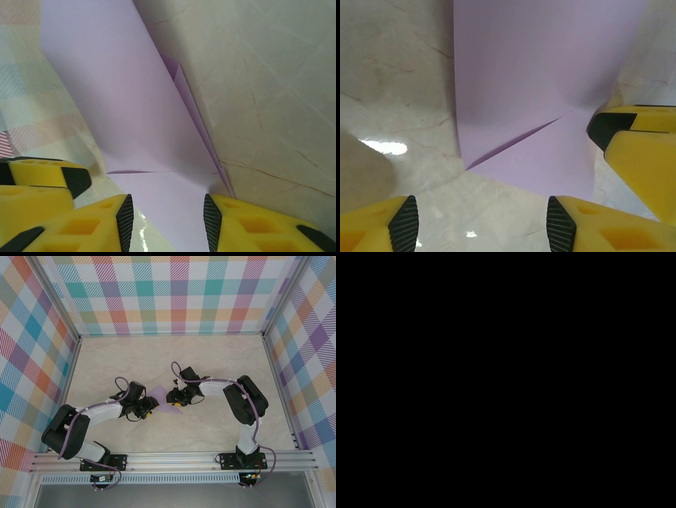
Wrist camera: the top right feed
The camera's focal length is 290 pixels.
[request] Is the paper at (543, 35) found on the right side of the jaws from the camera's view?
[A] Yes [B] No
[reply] A
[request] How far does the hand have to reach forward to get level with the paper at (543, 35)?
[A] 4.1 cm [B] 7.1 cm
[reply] A
